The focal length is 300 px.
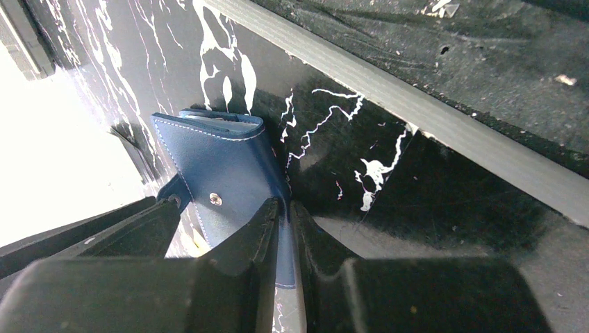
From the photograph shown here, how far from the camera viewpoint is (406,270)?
0.106 ft

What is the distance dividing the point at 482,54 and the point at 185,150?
0.434 ft

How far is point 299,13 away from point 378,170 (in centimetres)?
5.9

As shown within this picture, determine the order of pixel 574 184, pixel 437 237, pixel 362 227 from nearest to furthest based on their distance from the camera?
pixel 574 184 → pixel 437 237 → pixel 362 227

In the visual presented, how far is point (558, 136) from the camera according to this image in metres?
0.070

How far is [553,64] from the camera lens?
64 mm

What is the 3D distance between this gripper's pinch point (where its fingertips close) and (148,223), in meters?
0.070

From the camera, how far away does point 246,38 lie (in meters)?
0.112

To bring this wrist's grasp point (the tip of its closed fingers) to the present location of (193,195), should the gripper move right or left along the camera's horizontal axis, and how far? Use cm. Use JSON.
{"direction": "left", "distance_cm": 5.7}

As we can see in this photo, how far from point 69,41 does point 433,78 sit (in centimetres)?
35.9

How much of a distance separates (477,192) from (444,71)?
34 millimetres

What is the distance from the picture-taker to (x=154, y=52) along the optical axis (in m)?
0.174

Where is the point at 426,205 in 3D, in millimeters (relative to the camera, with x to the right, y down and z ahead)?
(43, 11, 94)

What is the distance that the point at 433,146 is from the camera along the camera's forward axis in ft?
0.268

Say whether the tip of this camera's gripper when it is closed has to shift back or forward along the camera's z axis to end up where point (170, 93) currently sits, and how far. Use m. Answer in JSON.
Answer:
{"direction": "forward", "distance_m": 0.038}

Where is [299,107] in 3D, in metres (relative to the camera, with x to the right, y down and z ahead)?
(0.004, -0.023, 0.111)

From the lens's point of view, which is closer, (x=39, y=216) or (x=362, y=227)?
(x=362, y=227)

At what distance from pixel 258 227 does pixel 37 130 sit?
75.2 cm

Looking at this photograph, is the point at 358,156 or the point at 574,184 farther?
the point at 358,156

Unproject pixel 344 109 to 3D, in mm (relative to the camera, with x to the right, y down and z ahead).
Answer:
(18, -19, 96)

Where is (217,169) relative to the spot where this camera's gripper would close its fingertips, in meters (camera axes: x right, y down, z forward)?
(-0.033, -0.018, 0.002)

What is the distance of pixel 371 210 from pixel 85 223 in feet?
0.485

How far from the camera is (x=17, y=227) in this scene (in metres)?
0.732

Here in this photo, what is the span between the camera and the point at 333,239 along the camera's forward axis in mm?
93

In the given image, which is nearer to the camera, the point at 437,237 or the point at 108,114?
the point at 437,237

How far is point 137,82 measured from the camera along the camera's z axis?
0.725ft

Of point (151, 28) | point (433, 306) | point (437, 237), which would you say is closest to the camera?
point (433, 306)
